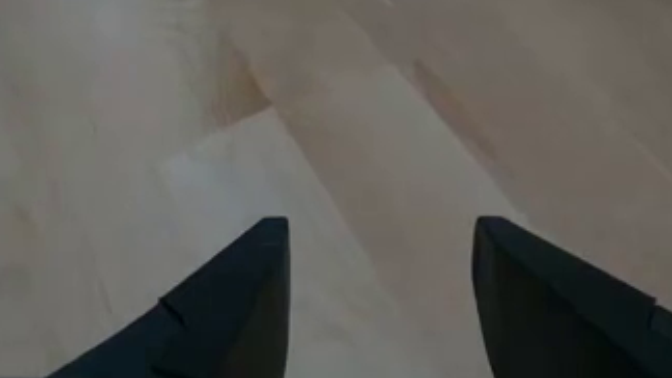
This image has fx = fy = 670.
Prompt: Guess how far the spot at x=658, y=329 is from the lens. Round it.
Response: Maybe 7 centimeters.

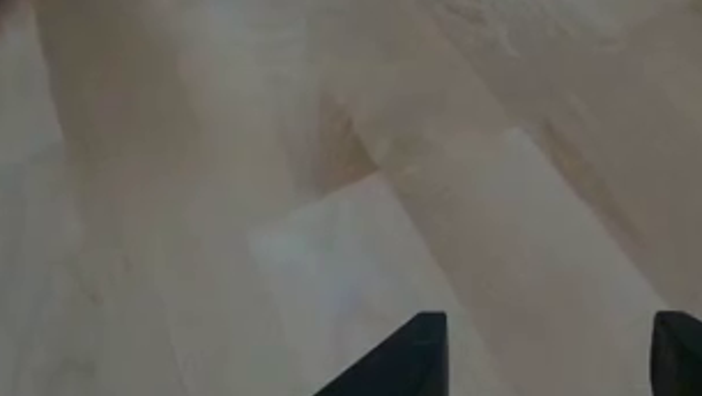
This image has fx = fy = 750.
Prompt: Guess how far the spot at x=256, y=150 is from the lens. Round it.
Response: Maybe 24 centimeters.

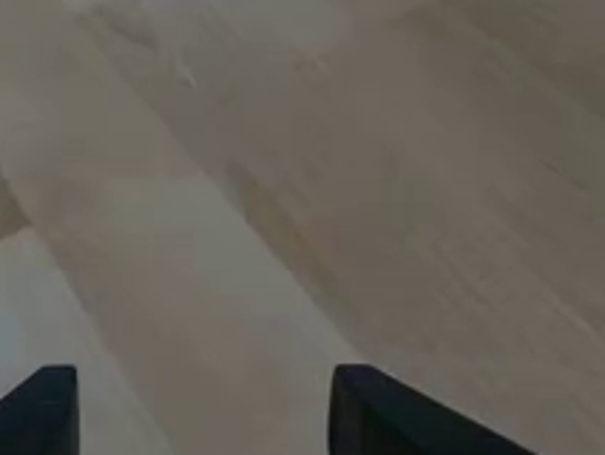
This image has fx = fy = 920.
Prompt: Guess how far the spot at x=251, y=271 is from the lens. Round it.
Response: Maybe 21 centimeters.

